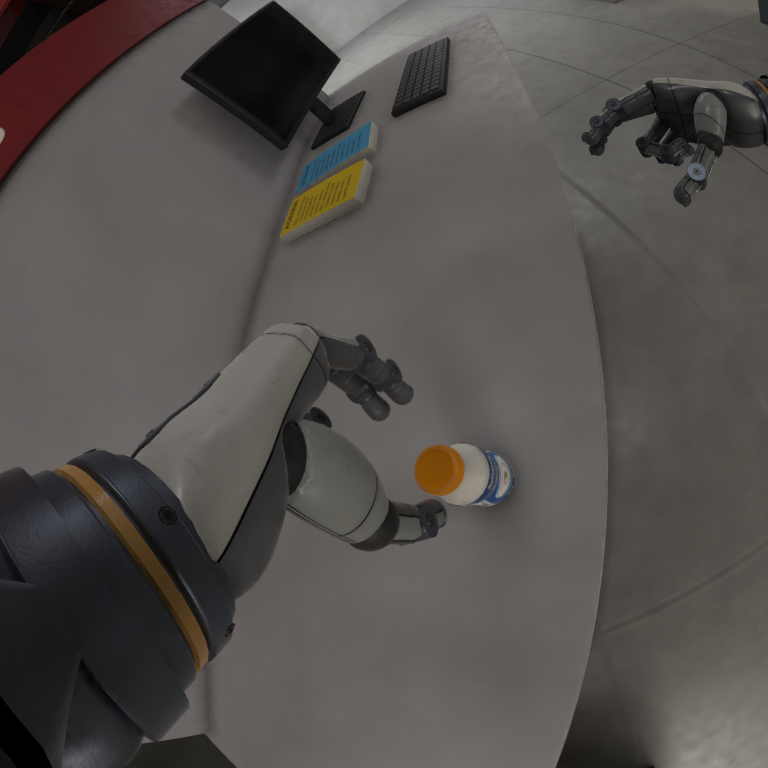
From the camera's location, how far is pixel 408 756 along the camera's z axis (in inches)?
9.27

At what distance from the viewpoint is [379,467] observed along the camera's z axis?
38.2 centimetres

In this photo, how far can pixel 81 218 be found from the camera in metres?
0.401

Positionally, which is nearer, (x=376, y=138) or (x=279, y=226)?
(x=376, y=138)

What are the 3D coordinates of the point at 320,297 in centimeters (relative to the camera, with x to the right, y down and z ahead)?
(-10.0, -13.6, 54.8)

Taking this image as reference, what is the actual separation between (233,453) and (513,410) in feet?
0.914

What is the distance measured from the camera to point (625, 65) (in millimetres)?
1384

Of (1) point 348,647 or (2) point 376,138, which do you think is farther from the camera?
(2) point 376,138

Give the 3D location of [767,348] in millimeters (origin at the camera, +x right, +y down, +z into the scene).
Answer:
(1430, -132, 778)

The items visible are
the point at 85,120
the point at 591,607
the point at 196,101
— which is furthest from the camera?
the point at 196,101

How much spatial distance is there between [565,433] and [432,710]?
30.2 cm

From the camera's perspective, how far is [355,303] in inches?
19.28

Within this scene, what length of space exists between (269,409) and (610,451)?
4.445 ft

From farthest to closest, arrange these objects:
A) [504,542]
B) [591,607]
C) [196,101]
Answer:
1. [196,101]
2. [504,542]
3. [591,607]

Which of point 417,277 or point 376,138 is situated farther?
point 376,138

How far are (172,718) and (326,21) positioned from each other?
1001.8 centimetres

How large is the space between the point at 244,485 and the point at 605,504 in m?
0.273

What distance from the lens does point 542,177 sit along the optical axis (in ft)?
1.171

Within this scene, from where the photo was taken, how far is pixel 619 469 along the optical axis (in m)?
1.074

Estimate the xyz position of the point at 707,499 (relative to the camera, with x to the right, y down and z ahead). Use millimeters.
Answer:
(1110, 396, 828)

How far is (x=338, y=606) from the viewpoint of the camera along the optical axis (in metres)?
0.356

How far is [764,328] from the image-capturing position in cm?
79.5

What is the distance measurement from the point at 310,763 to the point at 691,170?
2.535 feet
